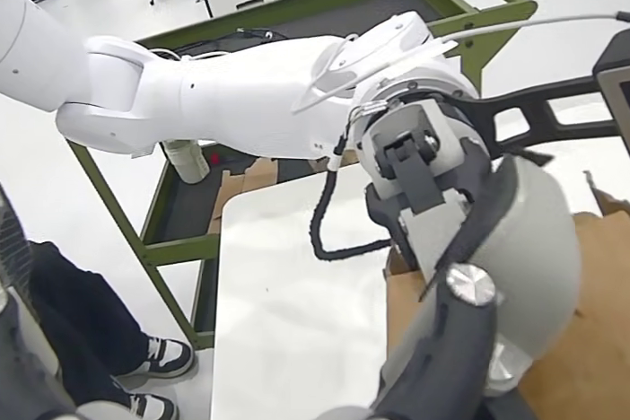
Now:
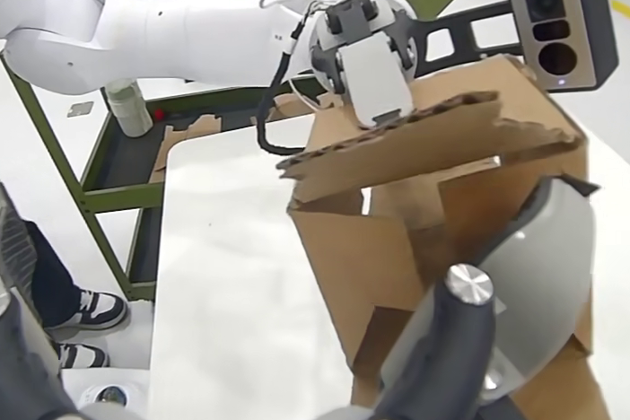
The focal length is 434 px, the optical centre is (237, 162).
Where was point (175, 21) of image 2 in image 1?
[206, 94]
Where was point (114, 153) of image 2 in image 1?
[173, 200]
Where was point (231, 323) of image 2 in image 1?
[292, 406]
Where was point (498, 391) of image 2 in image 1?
on the gripper
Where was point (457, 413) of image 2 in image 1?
on the gripper
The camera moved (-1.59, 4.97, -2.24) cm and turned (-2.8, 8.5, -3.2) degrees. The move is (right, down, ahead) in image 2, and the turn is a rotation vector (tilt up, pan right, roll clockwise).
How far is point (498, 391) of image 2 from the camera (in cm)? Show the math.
In image 1: it moves with the camera, so can't triangulate
Depth by eye ≈ 8.0 cm
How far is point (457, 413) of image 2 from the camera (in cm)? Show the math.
In image 1: it moves with the camera, so can't triangulate
Depth by eye ≈ 6.5 cm
